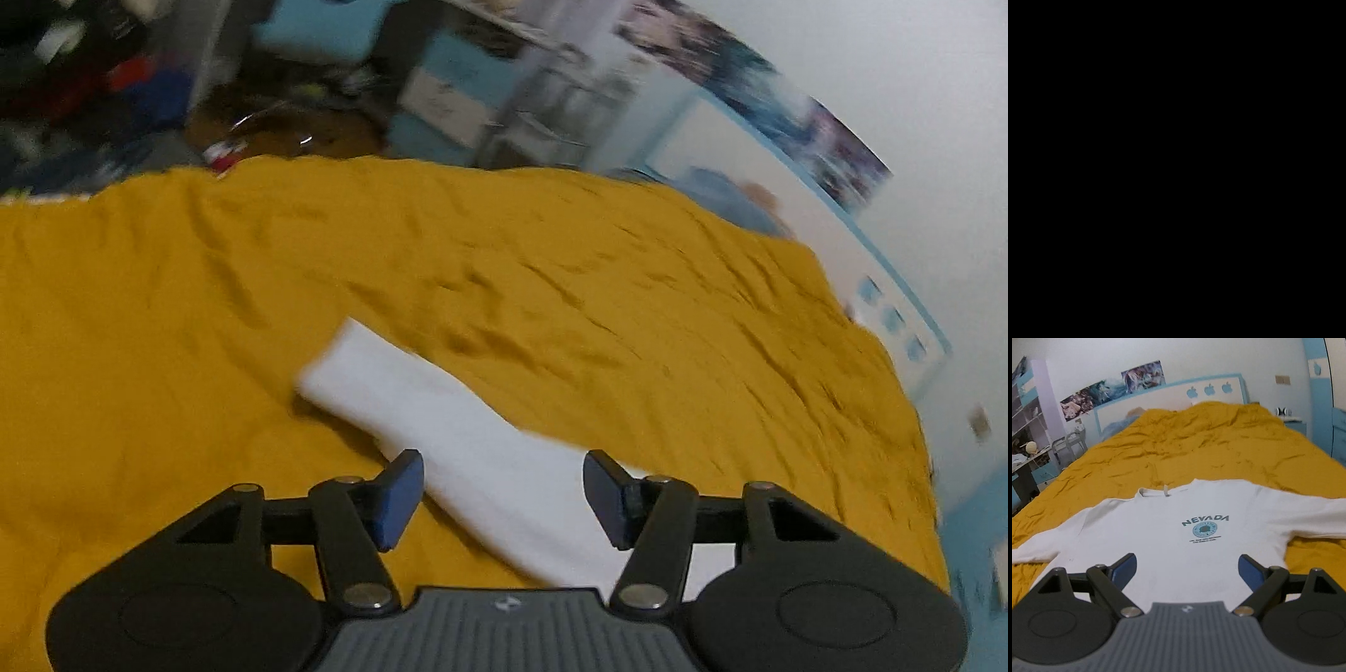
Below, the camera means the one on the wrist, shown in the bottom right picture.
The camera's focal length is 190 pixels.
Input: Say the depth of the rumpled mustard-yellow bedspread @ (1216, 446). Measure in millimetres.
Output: 880mm.
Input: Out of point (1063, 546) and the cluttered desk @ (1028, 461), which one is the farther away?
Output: My answer is the cluttered desk @ (1028, 461).
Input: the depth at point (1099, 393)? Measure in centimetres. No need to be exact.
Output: I'd estimate 182cm.
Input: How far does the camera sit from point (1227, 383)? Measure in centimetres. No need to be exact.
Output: Its depth is about 160cm.
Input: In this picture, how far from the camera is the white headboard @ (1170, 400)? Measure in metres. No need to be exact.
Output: Somewhere near 1.77m.
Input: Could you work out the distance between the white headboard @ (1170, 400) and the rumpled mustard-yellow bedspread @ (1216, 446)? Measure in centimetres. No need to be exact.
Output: Approximately 122cm.
